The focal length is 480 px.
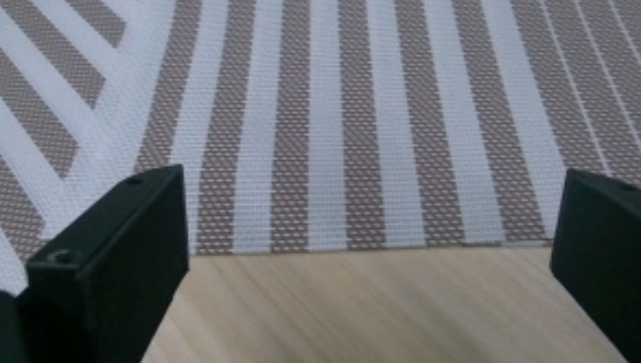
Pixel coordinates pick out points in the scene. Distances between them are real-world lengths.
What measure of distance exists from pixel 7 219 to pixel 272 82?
99 millimetres

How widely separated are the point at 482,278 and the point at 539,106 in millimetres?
65

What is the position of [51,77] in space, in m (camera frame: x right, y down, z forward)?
(-0.107, -0.041, 0.186)

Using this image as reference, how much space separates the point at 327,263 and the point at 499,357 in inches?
2.02

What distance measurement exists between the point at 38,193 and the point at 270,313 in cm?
9.1

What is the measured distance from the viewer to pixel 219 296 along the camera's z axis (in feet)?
0.451

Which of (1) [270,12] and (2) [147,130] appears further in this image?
(1) [270,12]

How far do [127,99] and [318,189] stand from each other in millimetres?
83

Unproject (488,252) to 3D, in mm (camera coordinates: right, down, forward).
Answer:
(48, 20, 136)

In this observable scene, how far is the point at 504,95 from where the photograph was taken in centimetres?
16.2

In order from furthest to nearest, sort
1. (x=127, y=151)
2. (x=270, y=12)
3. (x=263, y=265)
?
(x=270, y=12) > (x=127, y=151) > (x=263, y=265)

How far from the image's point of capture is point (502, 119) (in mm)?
158

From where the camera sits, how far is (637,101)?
15.6 cm

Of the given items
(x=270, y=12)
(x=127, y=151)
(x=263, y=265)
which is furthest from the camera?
(x=270, y=12)

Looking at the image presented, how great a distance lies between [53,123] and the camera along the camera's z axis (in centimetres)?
17.4

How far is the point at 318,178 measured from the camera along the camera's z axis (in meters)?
0.153

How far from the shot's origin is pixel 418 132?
15.8cm

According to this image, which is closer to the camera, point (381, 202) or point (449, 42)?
point (381, 202)

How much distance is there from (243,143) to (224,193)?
2.0cm

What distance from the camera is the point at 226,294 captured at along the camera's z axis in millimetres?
138

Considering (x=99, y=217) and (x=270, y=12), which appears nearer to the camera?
(x=99, y=217)

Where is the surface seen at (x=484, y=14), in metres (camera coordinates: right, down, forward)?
(0.064, -0.066, 0.182)

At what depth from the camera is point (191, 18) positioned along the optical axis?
195 millimetres
